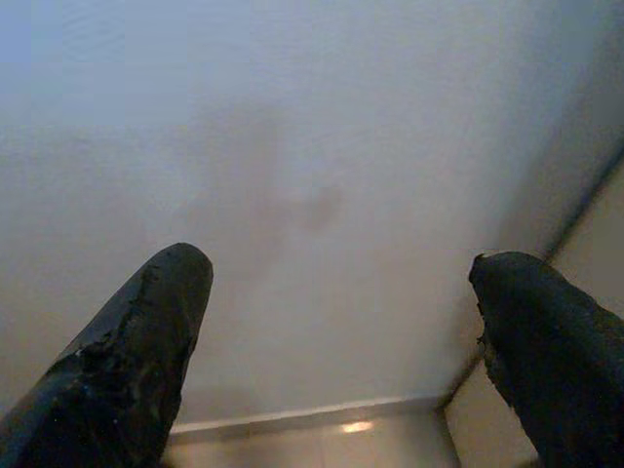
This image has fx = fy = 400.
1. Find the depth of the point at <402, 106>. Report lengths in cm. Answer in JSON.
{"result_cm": 27.0}
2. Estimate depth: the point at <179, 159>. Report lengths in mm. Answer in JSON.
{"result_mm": 272}
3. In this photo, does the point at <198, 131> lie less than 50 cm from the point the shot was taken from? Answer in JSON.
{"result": true}
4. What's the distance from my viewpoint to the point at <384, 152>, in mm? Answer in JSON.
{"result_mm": 298}
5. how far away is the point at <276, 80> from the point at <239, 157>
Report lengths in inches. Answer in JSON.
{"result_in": 2.5}
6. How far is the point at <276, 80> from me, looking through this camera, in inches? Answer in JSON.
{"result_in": 9.4}
